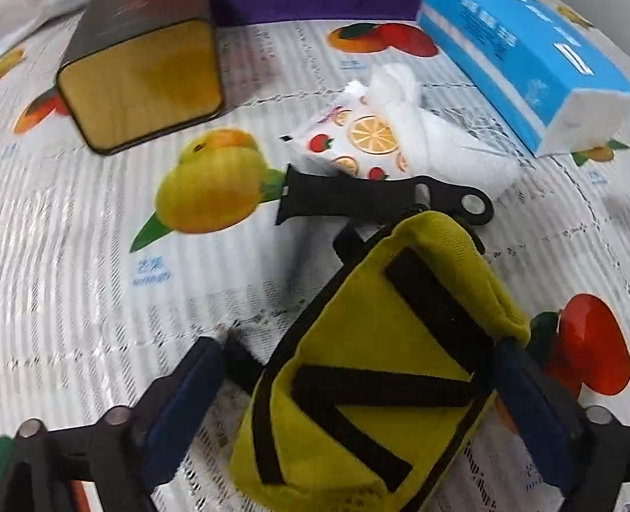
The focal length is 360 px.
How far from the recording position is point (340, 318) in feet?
0.31

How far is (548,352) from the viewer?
120mm

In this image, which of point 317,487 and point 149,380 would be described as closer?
point 317,487

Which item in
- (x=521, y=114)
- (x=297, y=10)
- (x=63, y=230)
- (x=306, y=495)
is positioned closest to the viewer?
(x=306, y=495)

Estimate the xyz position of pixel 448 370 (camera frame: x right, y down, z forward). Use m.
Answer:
(0.040, 0.035, 0.098)

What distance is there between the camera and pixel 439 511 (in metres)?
0.09

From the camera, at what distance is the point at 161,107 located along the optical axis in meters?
0.16

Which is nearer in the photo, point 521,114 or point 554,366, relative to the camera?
point 554,366

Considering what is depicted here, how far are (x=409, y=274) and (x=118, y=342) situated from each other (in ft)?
0.36

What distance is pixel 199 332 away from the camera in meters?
0.12

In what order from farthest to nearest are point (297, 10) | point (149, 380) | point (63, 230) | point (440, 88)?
point (297, 10), point (440, 88), point (63, 230), point (149, 380)

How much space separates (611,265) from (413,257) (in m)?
0.13

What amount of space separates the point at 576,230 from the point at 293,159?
15.0 centimetres

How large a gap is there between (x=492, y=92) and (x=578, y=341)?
0.16 meters

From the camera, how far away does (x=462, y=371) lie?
0.322 feet

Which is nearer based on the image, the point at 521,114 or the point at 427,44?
the point at 521,114

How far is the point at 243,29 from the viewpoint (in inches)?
8.81

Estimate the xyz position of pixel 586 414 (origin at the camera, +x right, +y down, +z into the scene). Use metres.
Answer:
(0.060, 0.037, 0.057)

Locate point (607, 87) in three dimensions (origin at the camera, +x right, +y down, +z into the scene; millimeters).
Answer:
(158, -93, 128)

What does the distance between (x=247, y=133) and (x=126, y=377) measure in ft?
0.42

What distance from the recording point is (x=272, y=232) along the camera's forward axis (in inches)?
5.66

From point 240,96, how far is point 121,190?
8.5 cm

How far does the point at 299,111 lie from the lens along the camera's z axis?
180mm
